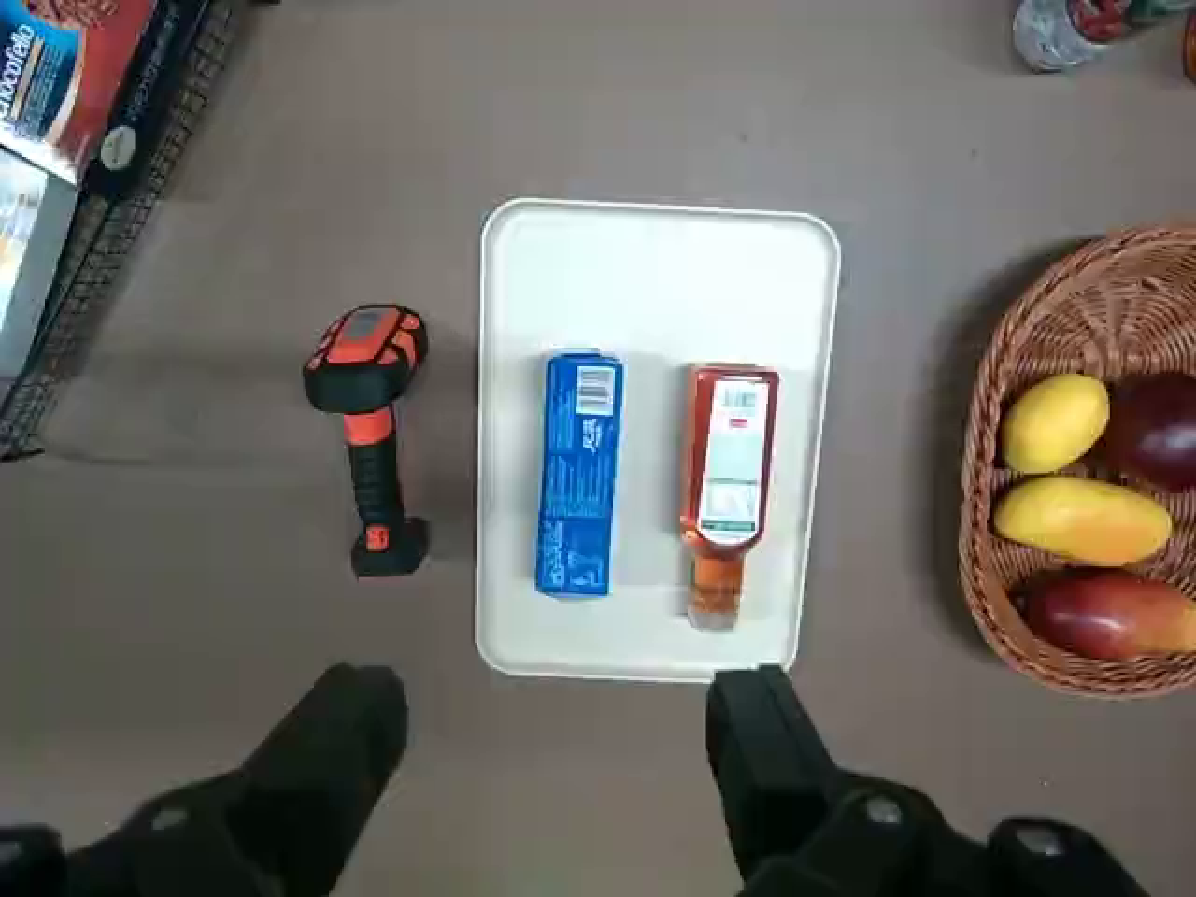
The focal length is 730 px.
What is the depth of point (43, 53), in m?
0.448
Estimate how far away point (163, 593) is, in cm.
59.8
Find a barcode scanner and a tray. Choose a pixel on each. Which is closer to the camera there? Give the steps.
Barcode scanner: at (372, 436), depth ≈ 48.6 cm
Tray: at (660, 253), depth ≈ 53.7 cm
Depths: 48.6 < 53.7
Closer to the camera: barcode scanner
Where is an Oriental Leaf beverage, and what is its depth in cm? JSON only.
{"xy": [727, 484], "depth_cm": 51.1}
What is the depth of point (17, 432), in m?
0.560
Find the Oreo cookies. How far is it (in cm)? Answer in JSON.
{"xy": [582, 471], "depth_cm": 51.4}
